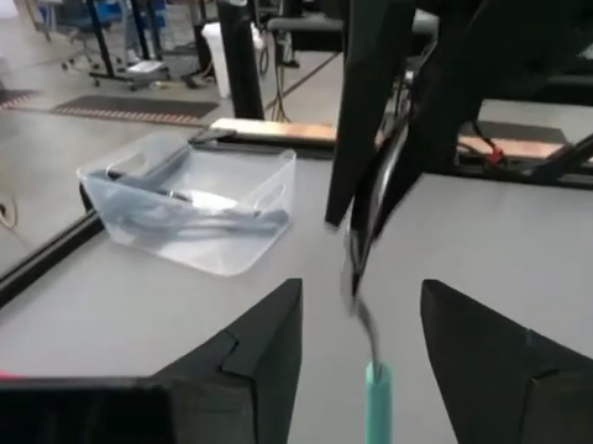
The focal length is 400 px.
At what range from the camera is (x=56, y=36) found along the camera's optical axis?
5040 millimetres

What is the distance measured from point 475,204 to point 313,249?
0.703ft

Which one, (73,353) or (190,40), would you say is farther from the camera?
(190,40)

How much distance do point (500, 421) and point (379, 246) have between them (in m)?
0.355

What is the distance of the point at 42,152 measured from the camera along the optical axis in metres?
3.050

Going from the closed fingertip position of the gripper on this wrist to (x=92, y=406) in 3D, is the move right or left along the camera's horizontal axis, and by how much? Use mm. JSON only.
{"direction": "left", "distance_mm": 37}

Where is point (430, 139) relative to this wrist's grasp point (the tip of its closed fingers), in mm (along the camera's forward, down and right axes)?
(-25, -38, 10)

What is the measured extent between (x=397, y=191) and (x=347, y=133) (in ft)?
0.054

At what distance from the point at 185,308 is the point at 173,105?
3.833 metres

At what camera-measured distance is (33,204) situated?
2422 mm

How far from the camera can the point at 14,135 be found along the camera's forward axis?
334.6 centimetres

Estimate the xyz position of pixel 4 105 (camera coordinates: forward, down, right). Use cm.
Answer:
(399.6, -110.8, -276.4)

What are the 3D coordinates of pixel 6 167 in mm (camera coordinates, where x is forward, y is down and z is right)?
(2857, -373, -1963)

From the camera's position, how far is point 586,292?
0.339 m

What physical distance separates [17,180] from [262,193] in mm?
2870

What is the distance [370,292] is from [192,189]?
291 mm

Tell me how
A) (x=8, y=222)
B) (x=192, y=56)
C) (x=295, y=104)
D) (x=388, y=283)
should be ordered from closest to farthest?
(x=388, y=283), (x=8, y=222), (x=295, y=104), (x=192, y=56)

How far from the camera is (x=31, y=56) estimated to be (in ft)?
16.269

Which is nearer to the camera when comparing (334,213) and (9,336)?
(334,213)

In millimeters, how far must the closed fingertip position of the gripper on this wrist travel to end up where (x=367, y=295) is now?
257

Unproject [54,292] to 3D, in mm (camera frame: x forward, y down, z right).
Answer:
(385, 66, -223)

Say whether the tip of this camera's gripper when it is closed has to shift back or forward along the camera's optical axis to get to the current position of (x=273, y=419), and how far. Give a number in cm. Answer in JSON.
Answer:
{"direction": "back", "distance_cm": 3.7}

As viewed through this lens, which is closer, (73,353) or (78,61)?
(73,353)

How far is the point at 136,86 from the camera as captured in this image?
4434mm

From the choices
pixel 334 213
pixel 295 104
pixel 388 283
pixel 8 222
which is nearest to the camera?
pixel 334 213

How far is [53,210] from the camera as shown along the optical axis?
2348 mm

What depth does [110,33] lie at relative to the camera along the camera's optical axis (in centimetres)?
475.1
